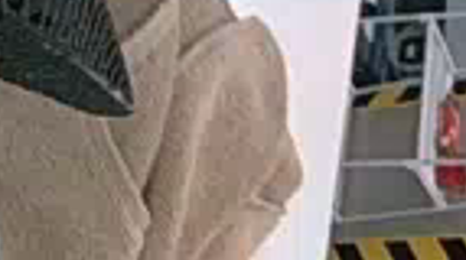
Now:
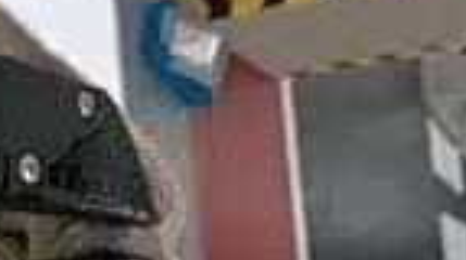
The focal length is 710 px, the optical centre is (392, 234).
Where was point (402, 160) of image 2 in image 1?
out of view
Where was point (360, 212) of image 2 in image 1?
out of view
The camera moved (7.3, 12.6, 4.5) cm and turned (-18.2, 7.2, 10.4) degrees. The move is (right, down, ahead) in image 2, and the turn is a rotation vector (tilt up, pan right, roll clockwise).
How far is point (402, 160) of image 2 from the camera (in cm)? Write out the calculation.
Match in image 1: out of view, so can't triangulate
Depth by eye ≈ 550.6 cm
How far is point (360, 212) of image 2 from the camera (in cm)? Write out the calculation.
Match in image 1: out of view, so can't triangulate
Depth by eye ≈ 415.9 cm
